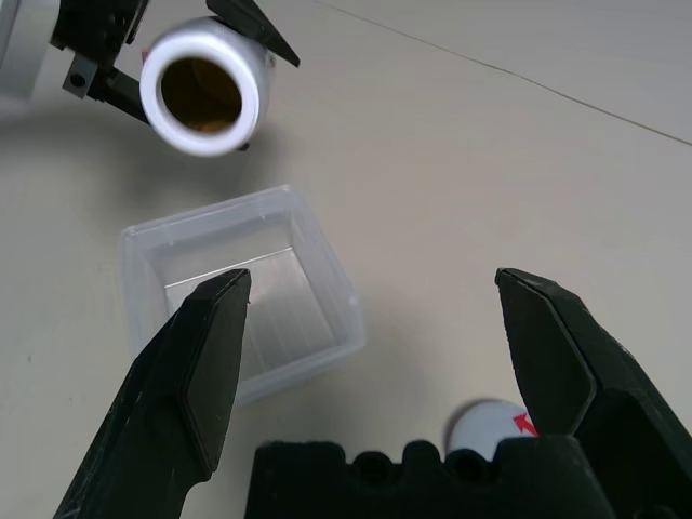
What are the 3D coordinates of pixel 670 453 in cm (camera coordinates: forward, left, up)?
(6.4, -5.0, -2.9)

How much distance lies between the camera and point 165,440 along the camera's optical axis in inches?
2.86

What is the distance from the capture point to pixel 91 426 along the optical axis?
0.20 m

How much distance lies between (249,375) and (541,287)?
15.9 cm

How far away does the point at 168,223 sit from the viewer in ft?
0.82

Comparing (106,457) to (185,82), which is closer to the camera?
(106,457)

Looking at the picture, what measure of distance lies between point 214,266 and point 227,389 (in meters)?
0.17

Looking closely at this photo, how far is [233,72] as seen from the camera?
17.1 cm

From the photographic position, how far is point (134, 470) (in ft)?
0.21

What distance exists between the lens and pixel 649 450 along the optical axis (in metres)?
0.07

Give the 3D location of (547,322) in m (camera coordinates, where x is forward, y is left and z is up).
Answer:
(0.093, -0.046, -0.014)

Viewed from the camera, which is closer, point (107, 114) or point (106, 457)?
point (106, 457)

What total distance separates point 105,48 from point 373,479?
0.23m

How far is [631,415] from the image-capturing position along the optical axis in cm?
7.1

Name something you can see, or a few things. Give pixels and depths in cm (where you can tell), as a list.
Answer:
- cap (493, 427)
- box (283, 302)
- bottle (202, 85): 19.7 cm

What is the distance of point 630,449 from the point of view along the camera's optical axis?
7.1 centimetres

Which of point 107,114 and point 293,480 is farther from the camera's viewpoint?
point 107,114
